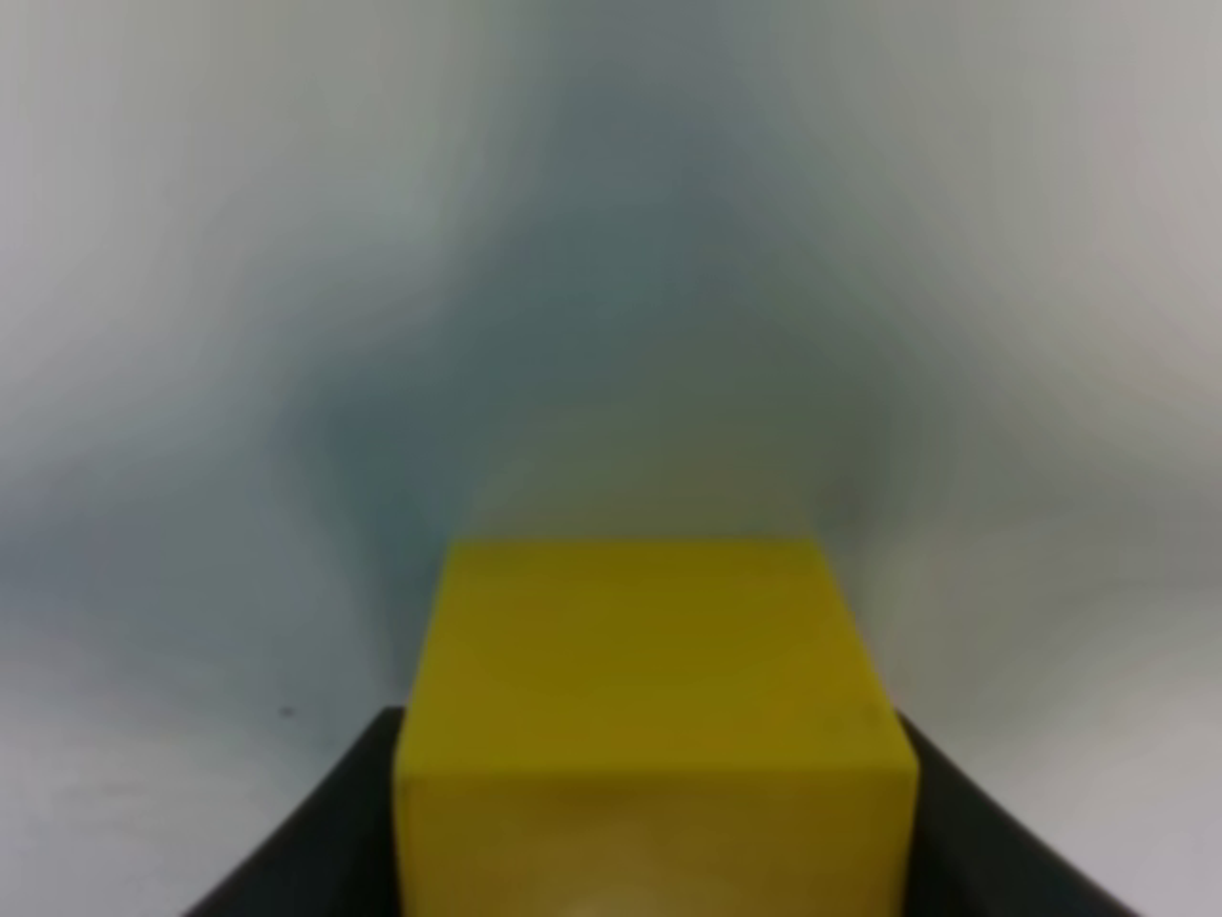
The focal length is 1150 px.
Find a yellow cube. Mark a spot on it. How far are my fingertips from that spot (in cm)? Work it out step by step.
Where the fingertips would meet: pixel (653, 748), depth ≈ 12.4 cm
Yellow cube: pixel (655, 730), depth ≈ 9.5 cm
Ahead = object depth - fingertip depth = 9.5 - 12.4 = -2.9 cm
Right of the fingertips ≈ -0.1 cm
Down from the fingertips ≈ -0.8 cm
Straight-line distance = √(ahead² + right² + down²) = √((-2.9)² + (-0.1)² + (-0.8)²) = 3.0 cm
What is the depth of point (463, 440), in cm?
12.0
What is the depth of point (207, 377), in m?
0.115
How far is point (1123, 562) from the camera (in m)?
0.129
